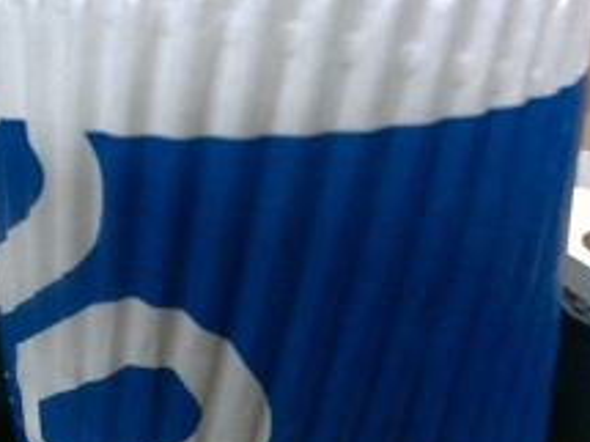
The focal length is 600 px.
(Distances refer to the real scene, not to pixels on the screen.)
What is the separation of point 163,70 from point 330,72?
0.013 metres

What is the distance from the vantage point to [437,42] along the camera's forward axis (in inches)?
1.88

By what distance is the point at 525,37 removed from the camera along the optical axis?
0.168 feet

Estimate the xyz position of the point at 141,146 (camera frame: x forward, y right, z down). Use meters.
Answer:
(0.047, -0.012, -0.006)

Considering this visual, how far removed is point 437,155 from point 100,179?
2.8 centimetres

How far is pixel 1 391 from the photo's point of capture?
7.0 centimetres

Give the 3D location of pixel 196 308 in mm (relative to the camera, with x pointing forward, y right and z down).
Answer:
(51, -9, 8)

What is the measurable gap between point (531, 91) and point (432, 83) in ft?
0.034

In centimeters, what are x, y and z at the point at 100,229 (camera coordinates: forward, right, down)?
(4.9, -1.7, 0.1)

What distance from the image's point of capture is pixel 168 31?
0.143 feet

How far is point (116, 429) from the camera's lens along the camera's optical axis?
0.056 meters

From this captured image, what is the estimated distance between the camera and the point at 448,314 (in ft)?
0.184

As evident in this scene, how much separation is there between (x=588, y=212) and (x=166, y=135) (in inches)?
17.31

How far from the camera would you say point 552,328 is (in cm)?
6.8

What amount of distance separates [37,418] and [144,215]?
2.8cm

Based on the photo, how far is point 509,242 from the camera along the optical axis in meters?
0.057

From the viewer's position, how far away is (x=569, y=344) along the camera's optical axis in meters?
0.080
